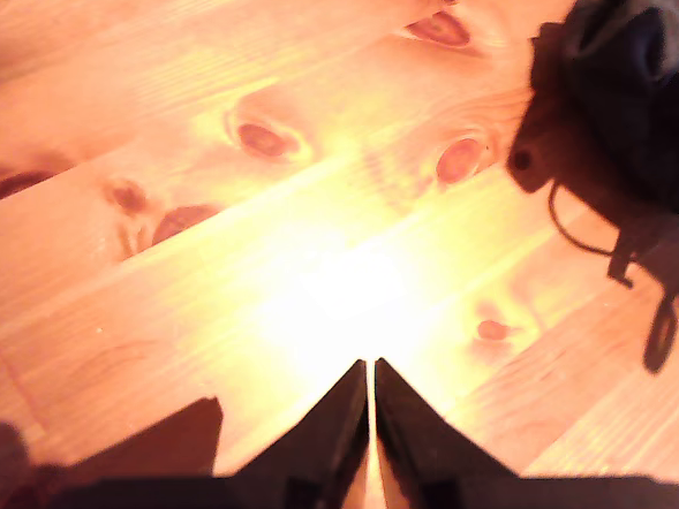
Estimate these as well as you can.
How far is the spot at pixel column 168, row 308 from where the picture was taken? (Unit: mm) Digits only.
237

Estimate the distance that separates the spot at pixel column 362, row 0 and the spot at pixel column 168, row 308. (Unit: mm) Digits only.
203

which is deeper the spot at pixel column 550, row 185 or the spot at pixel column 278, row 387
spot at pixel column 550, row 185

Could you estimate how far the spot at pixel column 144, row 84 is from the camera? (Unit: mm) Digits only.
257

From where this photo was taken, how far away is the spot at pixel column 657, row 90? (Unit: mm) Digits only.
275

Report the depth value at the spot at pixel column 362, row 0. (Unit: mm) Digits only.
302

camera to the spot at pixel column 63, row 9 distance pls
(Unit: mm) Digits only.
255

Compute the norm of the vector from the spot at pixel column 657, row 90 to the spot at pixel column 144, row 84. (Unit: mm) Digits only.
263

